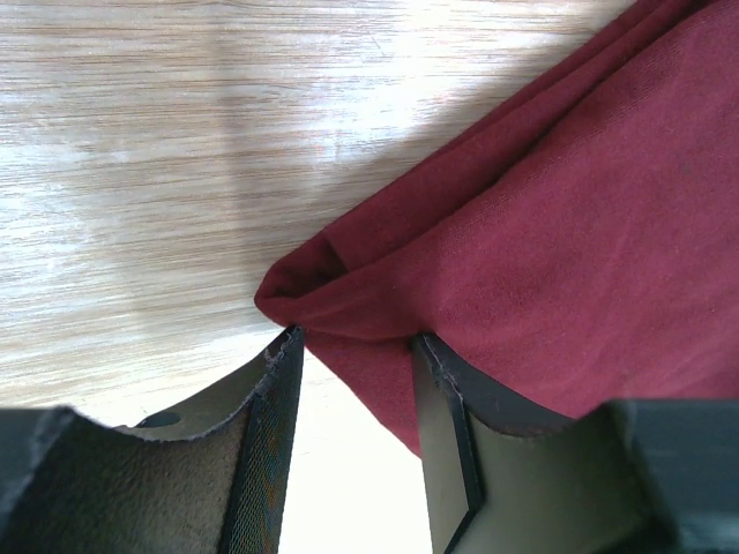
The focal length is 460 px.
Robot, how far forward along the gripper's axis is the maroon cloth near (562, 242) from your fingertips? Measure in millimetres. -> Approx. 21 mm.
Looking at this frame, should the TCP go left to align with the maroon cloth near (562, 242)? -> no
